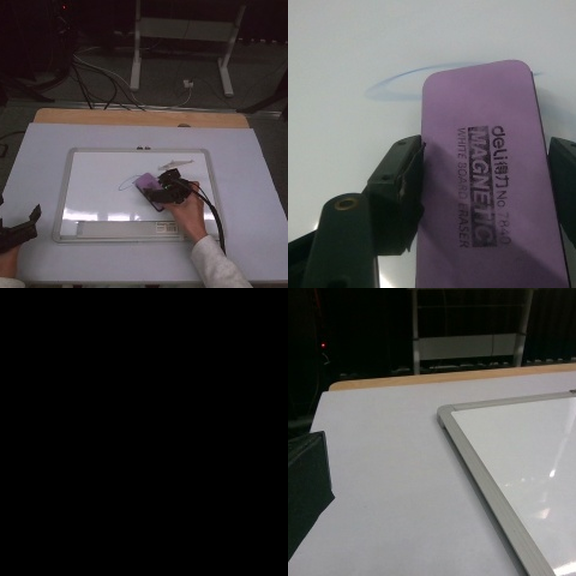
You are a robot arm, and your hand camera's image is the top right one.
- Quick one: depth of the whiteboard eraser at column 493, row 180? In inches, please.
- ~3 in.
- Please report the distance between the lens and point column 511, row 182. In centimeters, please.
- ~8 cm.
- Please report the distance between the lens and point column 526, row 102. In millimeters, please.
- ~89 mm.
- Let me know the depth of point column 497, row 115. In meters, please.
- ~0.09 m.
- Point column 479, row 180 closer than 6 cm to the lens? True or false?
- False.
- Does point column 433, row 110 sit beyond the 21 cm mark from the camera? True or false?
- False.
